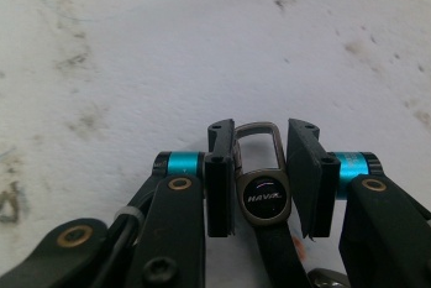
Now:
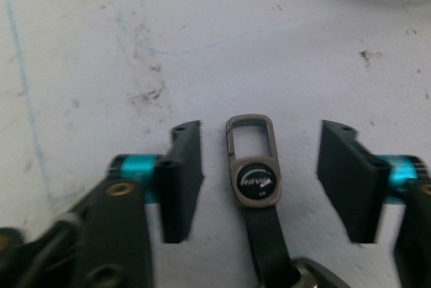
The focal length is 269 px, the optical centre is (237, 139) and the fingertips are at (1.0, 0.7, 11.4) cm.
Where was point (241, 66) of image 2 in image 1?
[163, 24]
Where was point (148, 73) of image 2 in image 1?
[73, 40]
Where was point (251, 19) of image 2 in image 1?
out of view
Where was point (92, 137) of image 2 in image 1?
[20, 103]
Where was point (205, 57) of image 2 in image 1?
[128, 20]
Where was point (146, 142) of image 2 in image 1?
[73, 100]
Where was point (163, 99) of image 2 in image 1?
[89, 61]
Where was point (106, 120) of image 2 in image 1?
[33, 86]
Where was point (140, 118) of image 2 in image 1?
[66, 80]
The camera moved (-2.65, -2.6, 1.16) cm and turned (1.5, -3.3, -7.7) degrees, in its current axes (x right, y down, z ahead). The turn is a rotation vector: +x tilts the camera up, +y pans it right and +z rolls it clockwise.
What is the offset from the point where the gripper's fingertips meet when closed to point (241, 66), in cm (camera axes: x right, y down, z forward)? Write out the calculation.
Same point in image 1: (163, 24)
Lens distortion: small
With the camera's turn undone = (163, 24) rotated by (-1.5, 3.3, 7.7) degrees = (195, 26)
Parallax in x = 195 - 241 = -46 px
Pixels from centre = 195 - 237 = -42 px
Depth = (focal length * move right - pixels from centre * move ahead) / parallax = (269 * (-2.65) - (-42) * 1.16) / (-46) = (-712.85 - (-48.72)) / (-46) = -664.13 / (-46) = 14.4 cm
Right of the camera = (x - centre x) * depth / focal length = (241 - 237) * 14.4 / 269 = 0.2 cm
Down from the camera = (y - centre y) * depth / focal length = (66 - 139) * 14.4 / 269 = -3.9 cm
Offset = (right, down, depth) - fingertips = (0.2, -3.9, 14.4) - (1.0, 0.7, 11.4) = (-0.8, -4.6, 3.0) cm
If I closed now, would that point be between the fingertips? no
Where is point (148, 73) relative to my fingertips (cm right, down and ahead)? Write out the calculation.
Same point in image 1: (73, 40)
Lens distortion: small
With the camera's turn undone = (73, 40) rotated by (-1.5, 3.3, 7.7) degrees = (108, 32)
Parallax in y = 32 - 73 = -41 px
Pixels from centre = 32 - 139 = -107 px
Depth = (focal length * move down - pixels from centre * move ahead) / parallax = (269 * (-2.6) - (-107) * 1.16) / (-41) = (-699.4 - (-124.12)) / (-41) = -575.28 / (-41) = 14.0 cm
Right of the camera = (x - centre x) * depth / focal length = (148 - 237) * 14.0 / 269 = -4.6 cm
Down from the camera = (y - centre y) * depth / focal length = (73 - 139) * 14.0 / 269 = -3.4 cm
Offset = (right, down, depth) - fingertips = (-4.6, -3.4, 14.0) - (1.0, 0.7, 11.4) = (-5.6, -4.1, 2.6) cm
If I closed now, would that point be between the fingertips? no
